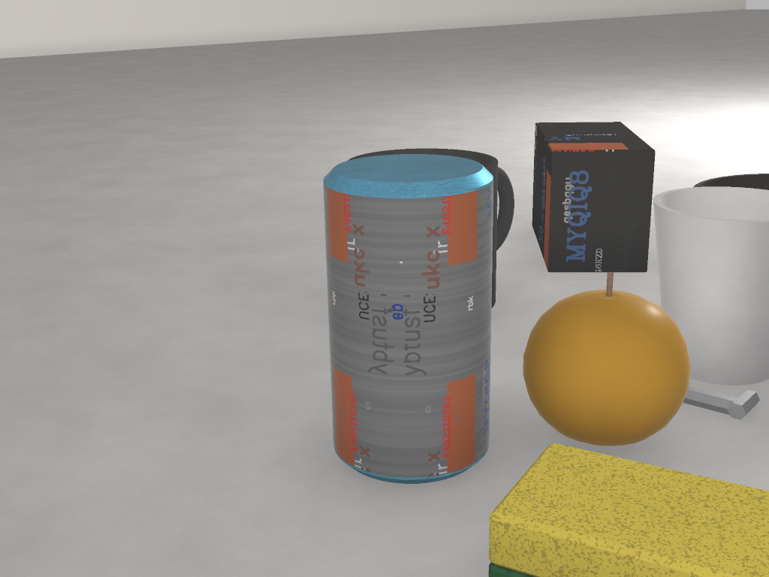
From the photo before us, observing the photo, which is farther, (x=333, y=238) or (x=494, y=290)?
(x=494, y=290)

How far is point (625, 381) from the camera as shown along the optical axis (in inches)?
14.72

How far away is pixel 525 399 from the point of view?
45.5cm

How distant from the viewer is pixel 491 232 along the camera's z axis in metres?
0.369

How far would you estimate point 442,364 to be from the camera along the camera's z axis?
14.28 inches

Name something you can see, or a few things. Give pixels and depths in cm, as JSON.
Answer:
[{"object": "can", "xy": [409, 313], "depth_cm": 35.4}, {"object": "cup", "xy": [717, 279], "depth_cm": 44.5}]

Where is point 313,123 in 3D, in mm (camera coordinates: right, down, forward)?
(-100, -232, 1342)

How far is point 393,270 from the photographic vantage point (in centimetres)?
35.0

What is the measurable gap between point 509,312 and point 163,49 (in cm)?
253.6

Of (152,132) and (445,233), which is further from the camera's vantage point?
(152,132)

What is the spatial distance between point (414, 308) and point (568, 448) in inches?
3.00

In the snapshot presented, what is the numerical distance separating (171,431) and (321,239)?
333mm

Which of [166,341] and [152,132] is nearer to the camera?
[166,341]

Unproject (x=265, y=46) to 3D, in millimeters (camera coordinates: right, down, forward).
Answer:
(-369, -751, 2960)

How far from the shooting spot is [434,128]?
4.180 feet

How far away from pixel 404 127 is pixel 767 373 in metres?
0.879

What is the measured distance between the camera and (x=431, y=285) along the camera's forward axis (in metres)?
0.352

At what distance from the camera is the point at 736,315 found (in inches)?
17.68
